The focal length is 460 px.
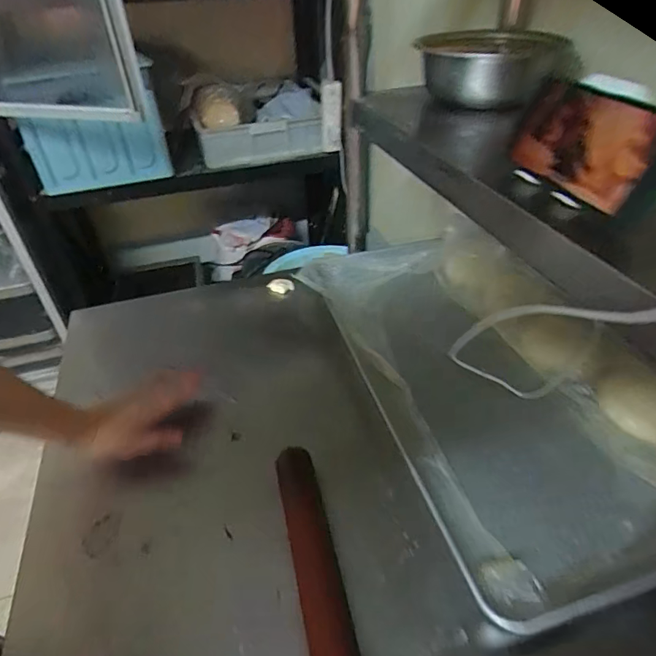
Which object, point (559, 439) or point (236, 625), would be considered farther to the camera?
point (559, 439)

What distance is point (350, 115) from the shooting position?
707mm

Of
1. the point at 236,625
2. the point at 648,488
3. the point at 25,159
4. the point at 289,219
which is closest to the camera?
the point at 236,625

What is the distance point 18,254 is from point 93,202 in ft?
0.85

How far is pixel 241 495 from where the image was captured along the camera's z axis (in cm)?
51.7

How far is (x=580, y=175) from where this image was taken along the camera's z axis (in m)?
0.37

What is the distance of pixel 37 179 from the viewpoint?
4.373 feet

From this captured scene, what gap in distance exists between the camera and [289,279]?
832 millimetres

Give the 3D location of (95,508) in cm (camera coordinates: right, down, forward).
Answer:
(-25.7, 20.0, 51.0)

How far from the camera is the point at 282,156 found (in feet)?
4.76

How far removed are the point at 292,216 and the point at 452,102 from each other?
4.973 feet

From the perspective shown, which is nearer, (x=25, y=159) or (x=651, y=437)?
(x=651, y=437)

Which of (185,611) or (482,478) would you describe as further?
(482,478)

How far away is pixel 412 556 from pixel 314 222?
1.78 metres

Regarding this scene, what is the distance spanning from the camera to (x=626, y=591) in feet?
1.26

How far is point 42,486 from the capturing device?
1.802ft

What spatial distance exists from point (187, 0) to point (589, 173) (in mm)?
1397

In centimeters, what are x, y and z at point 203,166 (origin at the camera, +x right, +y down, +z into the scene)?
(-38.7, -50.2, 142.9)

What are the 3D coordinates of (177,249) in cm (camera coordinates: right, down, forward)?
(-69.7, -36.5, 213.3)

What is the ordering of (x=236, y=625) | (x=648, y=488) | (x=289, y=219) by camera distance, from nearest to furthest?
(x=236, y=625) → (x=648, y=488) → (x=289, y=219)

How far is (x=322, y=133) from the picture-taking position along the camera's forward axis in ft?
4.54

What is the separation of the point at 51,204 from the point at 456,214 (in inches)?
49.54
